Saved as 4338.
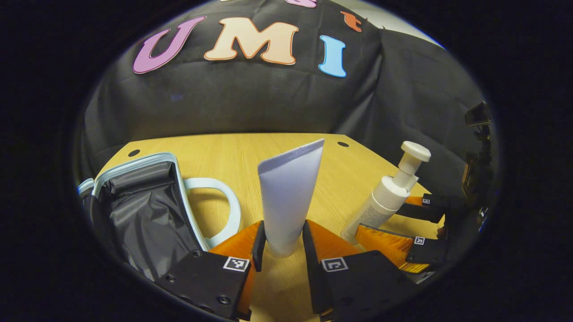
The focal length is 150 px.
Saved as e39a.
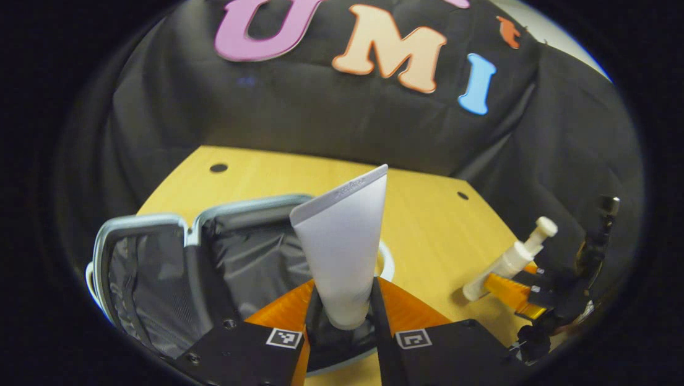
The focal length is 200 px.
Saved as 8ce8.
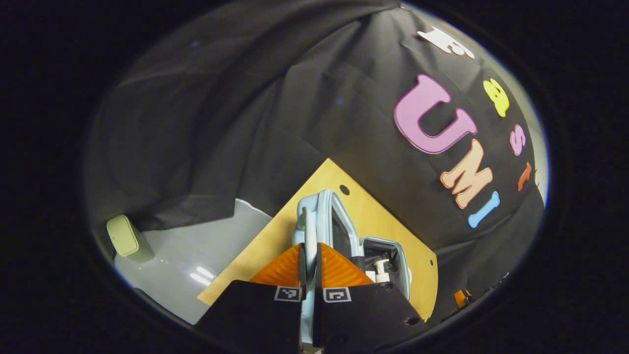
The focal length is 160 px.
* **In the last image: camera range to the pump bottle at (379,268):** 369 mm
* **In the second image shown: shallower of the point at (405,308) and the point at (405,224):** the point at (405,308)
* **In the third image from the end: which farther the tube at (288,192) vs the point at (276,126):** the point at (276,126)
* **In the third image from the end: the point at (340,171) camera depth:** 362 mm
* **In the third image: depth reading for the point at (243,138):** 578 mm
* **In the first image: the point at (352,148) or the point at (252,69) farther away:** the point at (352,148)
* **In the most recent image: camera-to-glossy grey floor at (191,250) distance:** 497 mm
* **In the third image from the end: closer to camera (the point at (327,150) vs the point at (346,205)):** the point at (346,205)
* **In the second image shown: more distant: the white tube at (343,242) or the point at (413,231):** the point at (413,231)
